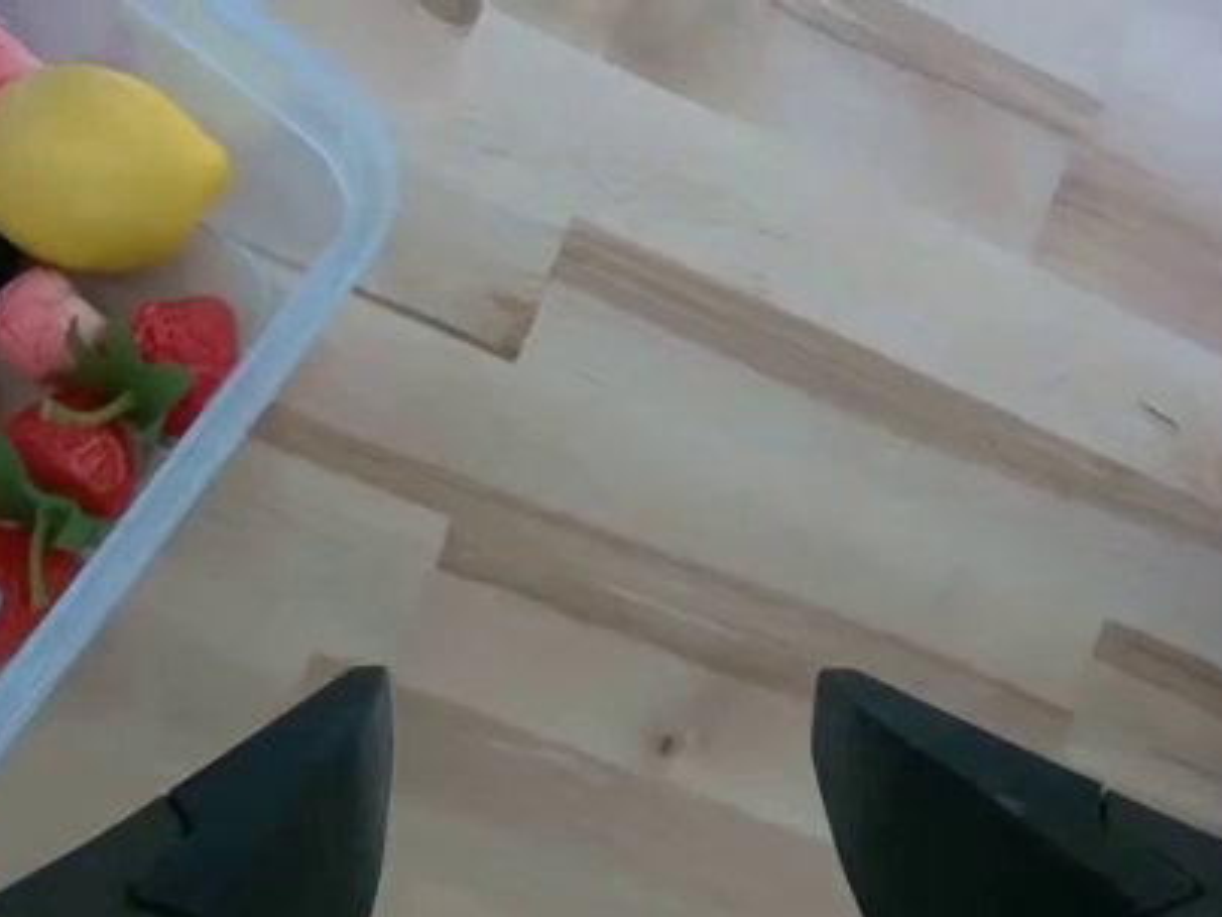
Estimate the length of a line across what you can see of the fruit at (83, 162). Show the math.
Physical size: about 4.4 cm
Edges: (27, 249), (138, 79)
Size in pixels = sqrt((138 - 27)^2 + (249 - 79)^2) = 203 px
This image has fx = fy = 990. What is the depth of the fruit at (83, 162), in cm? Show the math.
Depth = focal length * physical size / size in pixels = 990 * 4.4 / 203 = 21.5 cm
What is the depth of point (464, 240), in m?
0.26
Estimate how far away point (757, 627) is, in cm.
26.6
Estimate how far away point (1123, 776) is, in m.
0.28
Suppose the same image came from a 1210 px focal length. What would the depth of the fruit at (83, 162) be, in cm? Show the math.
Depth = focal length * physical size / size in pixels = 1210 * 4.4 / 203 = 26.2 cm
